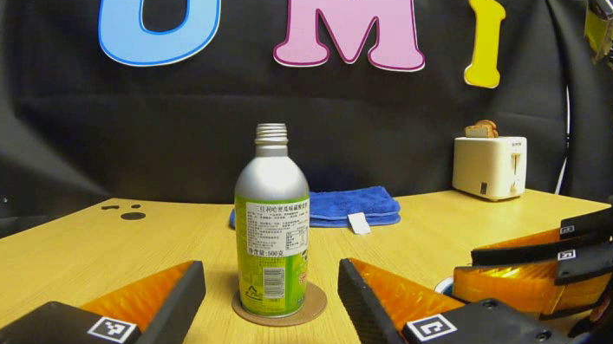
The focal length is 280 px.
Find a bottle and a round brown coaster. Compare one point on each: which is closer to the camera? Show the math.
Bottle: at (272, 185), depth: about 21.2 cm
Round brown coaster: at (315, 304), depth: about 24.0 cm
Depths: 21.2 < 24.0
Closer: bottle
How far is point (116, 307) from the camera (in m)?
0.081
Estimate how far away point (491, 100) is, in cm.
61.7
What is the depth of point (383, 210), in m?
0.507
